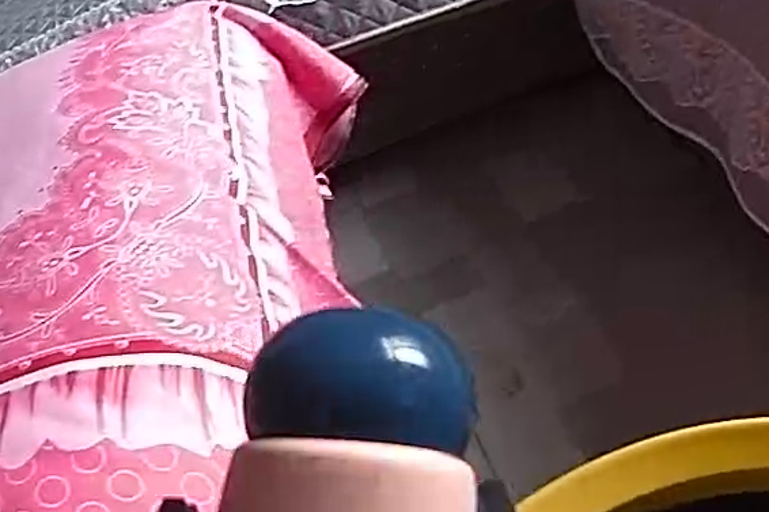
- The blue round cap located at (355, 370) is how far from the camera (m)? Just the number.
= 0.11
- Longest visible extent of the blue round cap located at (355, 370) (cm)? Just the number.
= 3
